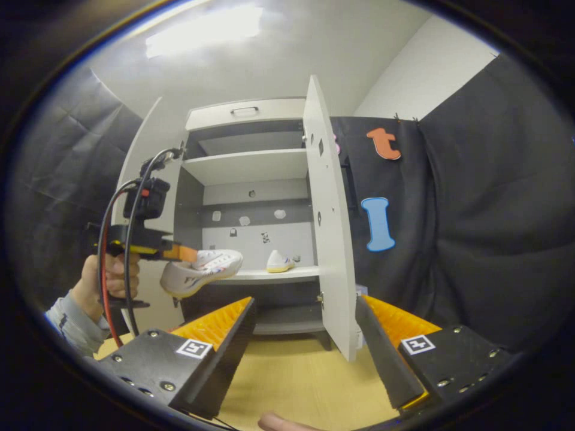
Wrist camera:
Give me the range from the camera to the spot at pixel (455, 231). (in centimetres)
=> 75.5 cm
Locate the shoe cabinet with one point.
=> (249, 113)
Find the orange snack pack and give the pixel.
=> not in frame
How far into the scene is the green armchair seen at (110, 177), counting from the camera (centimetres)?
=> not found
